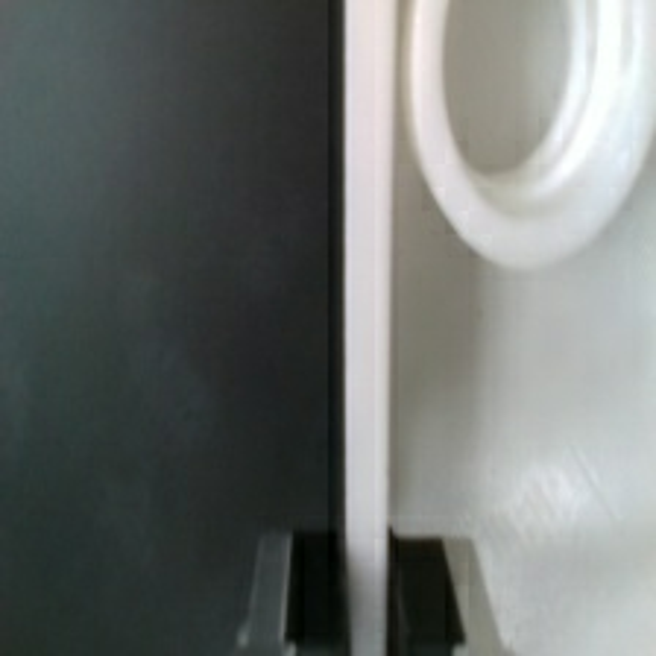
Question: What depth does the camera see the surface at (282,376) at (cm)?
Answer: That's 10.6 cm.

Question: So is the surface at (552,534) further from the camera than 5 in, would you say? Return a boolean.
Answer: false

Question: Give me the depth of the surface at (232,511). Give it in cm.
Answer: About 11.2 cm from the camera.

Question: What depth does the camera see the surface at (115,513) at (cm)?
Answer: I'd estimate 11.4 cm.

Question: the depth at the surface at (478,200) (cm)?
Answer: I'd say 7.2 cm.

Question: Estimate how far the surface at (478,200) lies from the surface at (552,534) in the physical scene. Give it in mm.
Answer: Around 41 mm.

